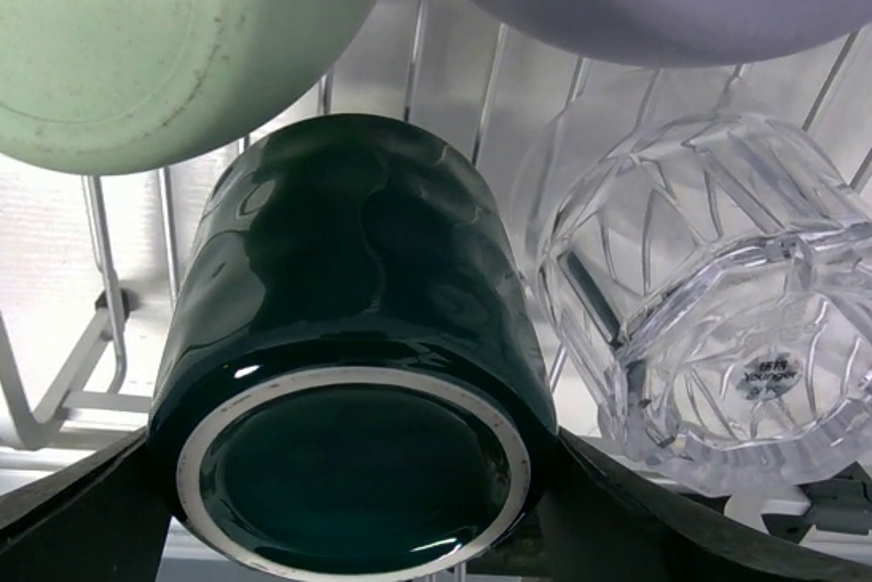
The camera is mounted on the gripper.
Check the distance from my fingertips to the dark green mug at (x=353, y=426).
3.9 centimeters.
